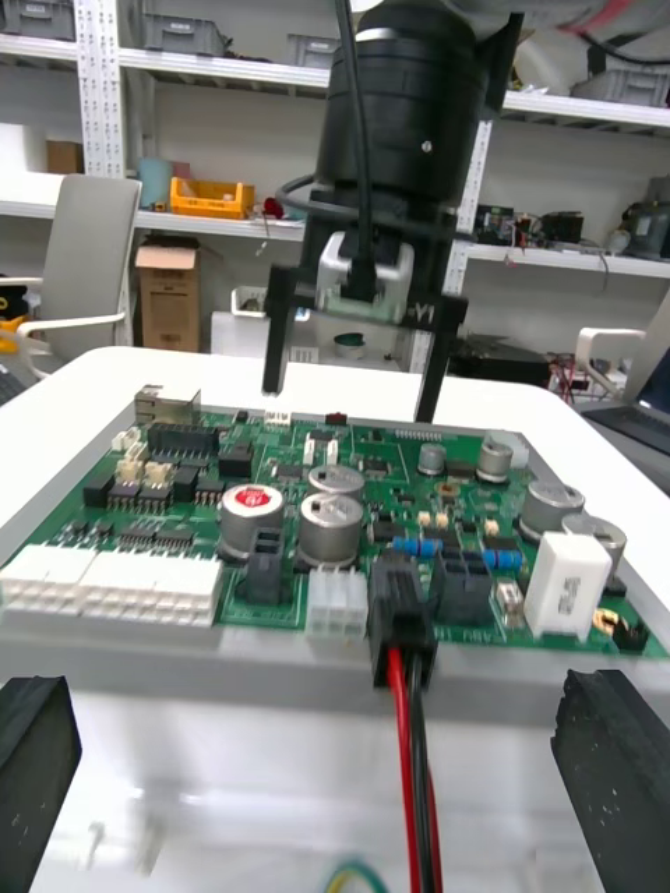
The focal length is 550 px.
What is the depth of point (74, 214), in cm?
138.6
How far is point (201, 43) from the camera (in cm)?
206.3
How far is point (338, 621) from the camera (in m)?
0.130
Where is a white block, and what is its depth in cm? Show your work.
Position in the image: (566, 583)
Endpoints: (554, 632), (580, 536)
Apparent size = √((580 - 554)² + (632 - 536)²) = 99 px
True size ≈ 2.5 cm
Distance from the camera = focal length × true size / apparent size = 550 × 2.5 / 99 = 13.9 cm
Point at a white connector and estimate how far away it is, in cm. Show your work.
Position in the image: (331, 603)
Endpoints: (337, 571), (337, 636)
Apparent size = 636 - 571 = 65 px
True size ≈ 1.6 cm
Distance from the camera = focal length × true size / apparent size = 550 × 1.6 / 65 = 13.5 cm
